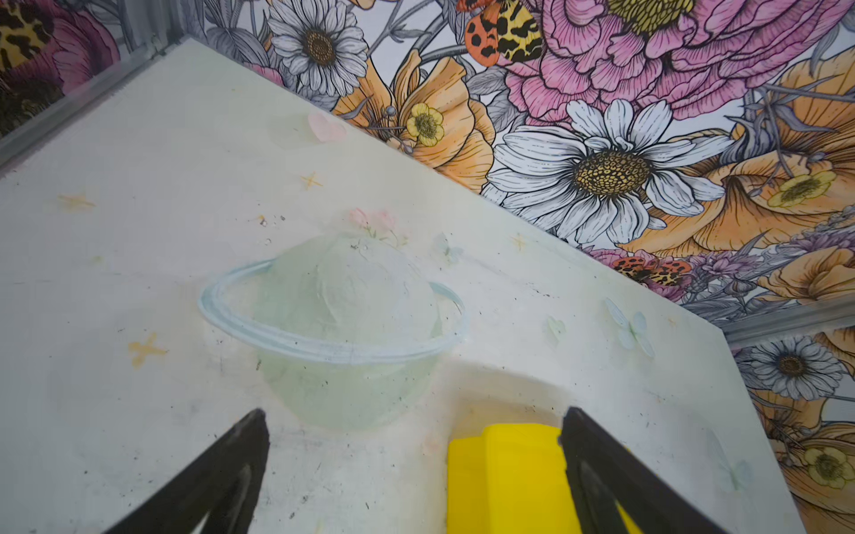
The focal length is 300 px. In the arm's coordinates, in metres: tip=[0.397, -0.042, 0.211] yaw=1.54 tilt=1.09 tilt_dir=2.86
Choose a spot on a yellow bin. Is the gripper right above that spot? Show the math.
Yellow bin: pixel (509, 488)
Going straight down, the gripper lands at: (310, 453)
Error right in the picture ~ 0.195 m
Error up in the picture ~ -0.028 m
Picture right, in the arm's axes = (cos(yaw), sin(yaw)) = (cos(1.54), sin(1.54)) = (0.031, 1.000)
Picture up, in the arm's axes = (-sin(yaw), cos(yaw)) = (-1.000, 0.031)
Move = error right * picture right + error up * picture up = 0.195 * (0.031, 1.000) + (-0.028) * (-1.000, 0.031) = (0.034, 0.194) m
Goal = tip + move = (0.397, -0.042) + (0.034, 0.194) = (0.431, 0.152) m
Distance to move = sqrt(0.034**2 + 0.194**2) = 0.197 m
Lined up (within 0.02 m)? 0.197 >= 0.02, so no
